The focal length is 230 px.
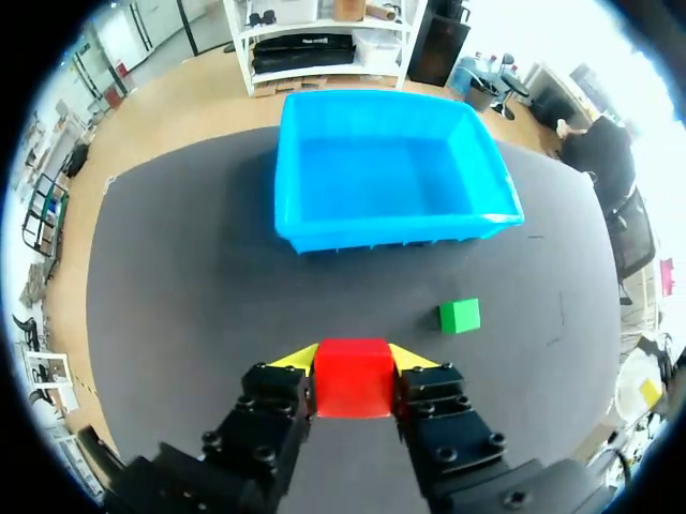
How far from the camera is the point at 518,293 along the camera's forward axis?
0.748ft

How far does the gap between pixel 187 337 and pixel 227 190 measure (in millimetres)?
179

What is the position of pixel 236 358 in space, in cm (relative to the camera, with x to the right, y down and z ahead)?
(-11.8, 9.7, 19.1)

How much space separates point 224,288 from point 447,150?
1.071ft

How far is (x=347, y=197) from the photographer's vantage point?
233mm

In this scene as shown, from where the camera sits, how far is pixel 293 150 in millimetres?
189

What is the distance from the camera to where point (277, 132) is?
258mm

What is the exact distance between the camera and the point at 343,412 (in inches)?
3.15

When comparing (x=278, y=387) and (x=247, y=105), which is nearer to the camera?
(x=278, y=387)

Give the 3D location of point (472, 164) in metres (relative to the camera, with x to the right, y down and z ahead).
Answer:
(0.147, -0.121, 0.233)

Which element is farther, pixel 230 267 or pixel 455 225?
pixel 230 267

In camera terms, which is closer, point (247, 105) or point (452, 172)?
point (452, 172)

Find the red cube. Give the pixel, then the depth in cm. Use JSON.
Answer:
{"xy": [355, 380], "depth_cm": 8.3}

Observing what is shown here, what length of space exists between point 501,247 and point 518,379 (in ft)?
0.57

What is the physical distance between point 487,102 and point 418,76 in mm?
584

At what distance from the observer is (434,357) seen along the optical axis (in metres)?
0.20

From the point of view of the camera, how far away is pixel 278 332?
7.92 inches

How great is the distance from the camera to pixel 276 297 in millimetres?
209
